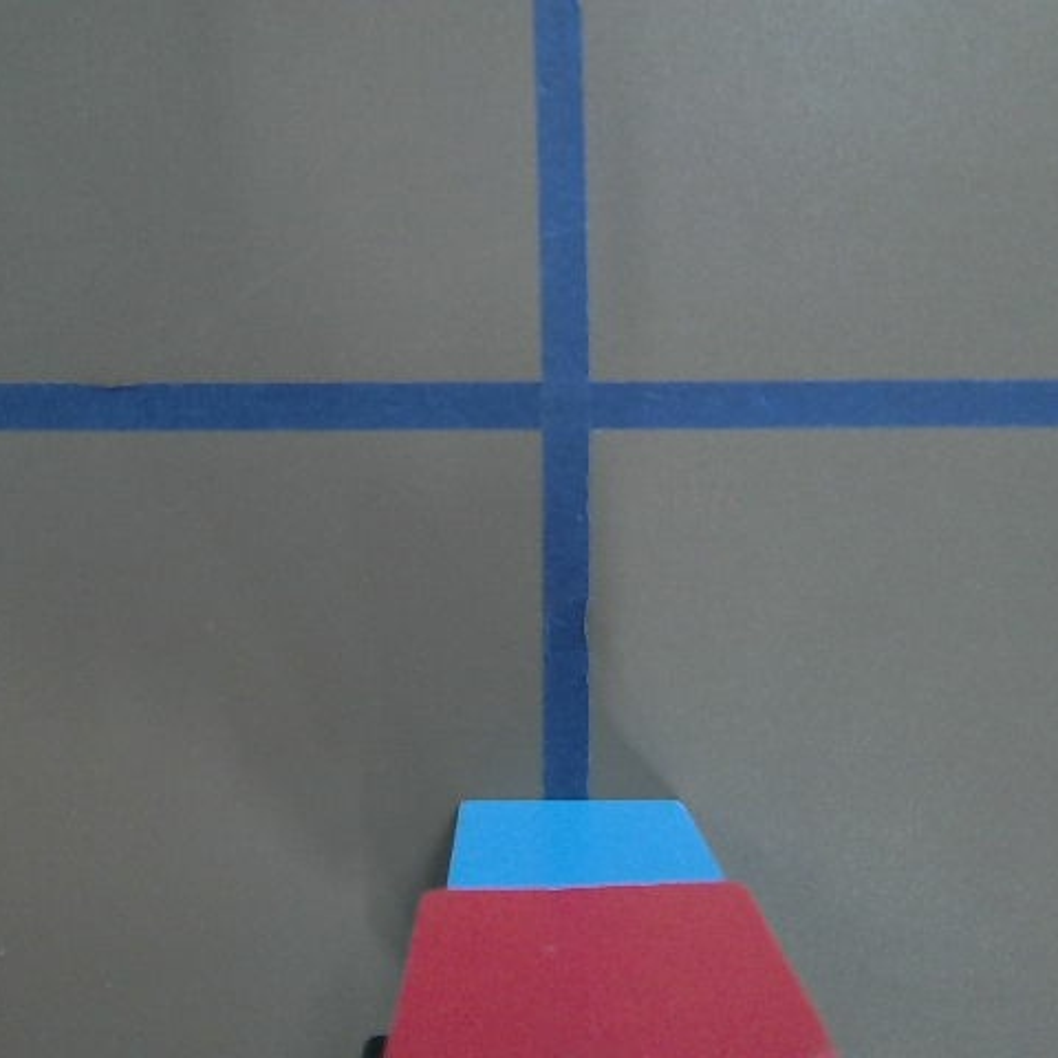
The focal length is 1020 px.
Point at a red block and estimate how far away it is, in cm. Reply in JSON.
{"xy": [607, 970], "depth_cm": 13.7}
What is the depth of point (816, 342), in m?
0.217
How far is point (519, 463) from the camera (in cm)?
21.8
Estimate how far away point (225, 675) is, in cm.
22.1
